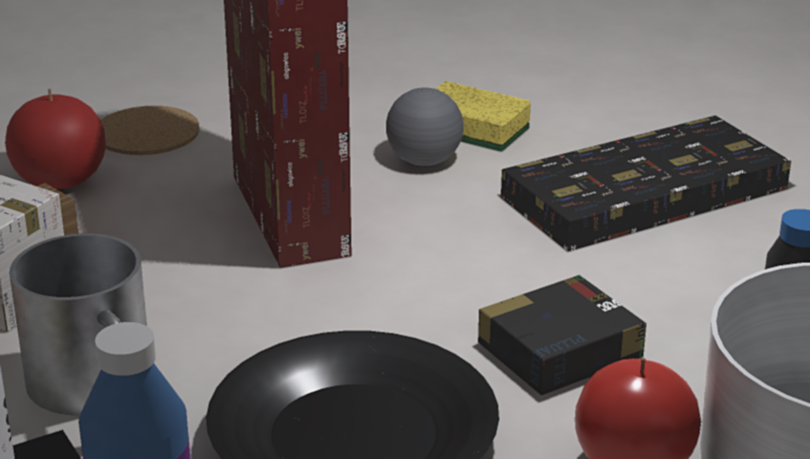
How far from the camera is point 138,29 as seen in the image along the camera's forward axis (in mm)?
1586

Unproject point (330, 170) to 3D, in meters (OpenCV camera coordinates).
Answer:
(-0.055, -0.044, 1.142)

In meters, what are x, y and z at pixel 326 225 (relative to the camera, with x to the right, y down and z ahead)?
(-0.060, -0.003, 1.164)

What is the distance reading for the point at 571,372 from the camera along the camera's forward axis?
1.033 m

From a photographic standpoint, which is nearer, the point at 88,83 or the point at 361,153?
the point at 361,153

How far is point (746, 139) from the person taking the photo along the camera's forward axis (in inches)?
51.31

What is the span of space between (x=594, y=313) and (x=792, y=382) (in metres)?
0.140

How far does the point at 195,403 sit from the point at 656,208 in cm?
41.5

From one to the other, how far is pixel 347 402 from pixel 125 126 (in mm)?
468

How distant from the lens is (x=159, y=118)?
1.391m

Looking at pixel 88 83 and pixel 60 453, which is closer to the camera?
pixel 60 453

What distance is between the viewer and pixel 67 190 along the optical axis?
1278 mm

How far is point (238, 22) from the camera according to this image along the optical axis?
3.859ft

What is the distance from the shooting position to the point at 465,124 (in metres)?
1.348

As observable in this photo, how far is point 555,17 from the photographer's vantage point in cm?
161.8

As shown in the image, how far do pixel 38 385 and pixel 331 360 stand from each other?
194 mm

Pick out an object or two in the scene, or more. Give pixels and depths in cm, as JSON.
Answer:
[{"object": "coaster", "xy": [149, 130], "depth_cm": 136.9}, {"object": "bottle", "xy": [132, 402], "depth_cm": 79.0}]

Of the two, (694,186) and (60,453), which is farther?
(694,186)
